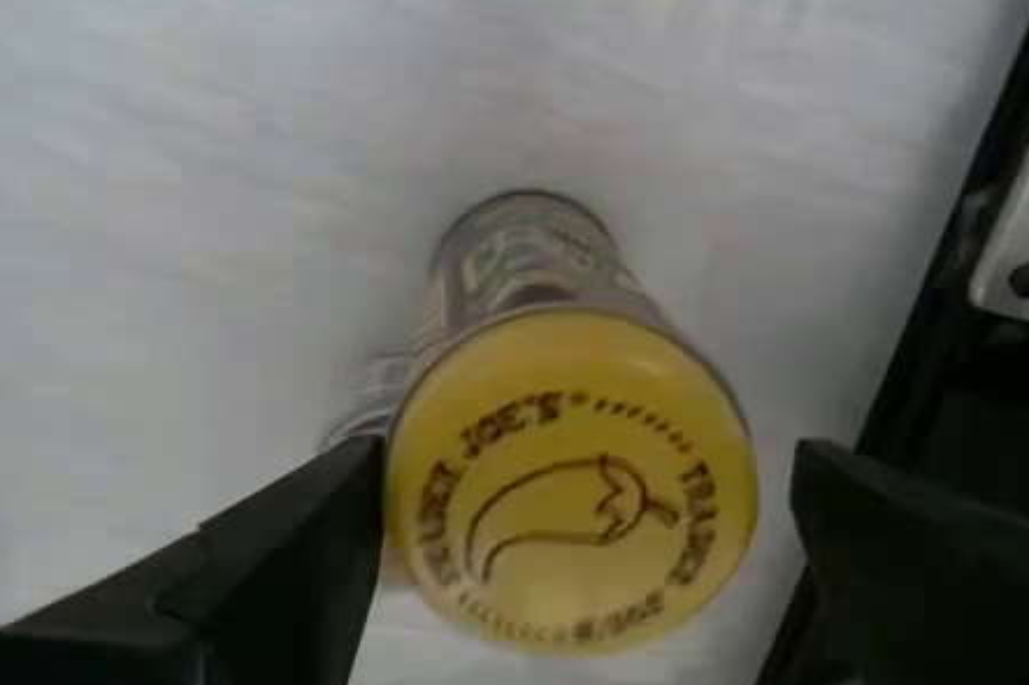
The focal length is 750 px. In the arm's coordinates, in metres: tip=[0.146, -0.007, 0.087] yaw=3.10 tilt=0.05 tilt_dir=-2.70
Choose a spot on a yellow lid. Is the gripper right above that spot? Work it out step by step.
Yellow lid: pixel (574, 486)
Going straight down, the gripper lands at: (599, 463)
Gap right in the image ≈ -0.005 m
Gap up in the image ≈ 0.006 m (measured in the arm's xy plane; from this camera angle, the point appears below the landing spot)
Image right, in the arm's axes = (cos(yaw), sin(yaw)) = (cos(3.10), sin(3.10)) = (-0.999, 0.042)
Image up, in the arm's axes = (-sin(yaw), cos(yaw)) = (-0.042, -0.999)
Move = gap right × image right + gap up × image up = -0.005 × (-0.999, 0.042) + 0.006 × (-0.042, -0.999) = (0.005, -0.006) m
New position = tip + move = (0.146, -0.007) + (0.005, -0.006) = (0.151, -0.013) m
Length of the move = √(0.005² + (-0.006)²) = 0.008 m
Lined up (within 0.02 m)? 0.008 < 0.02, so yes
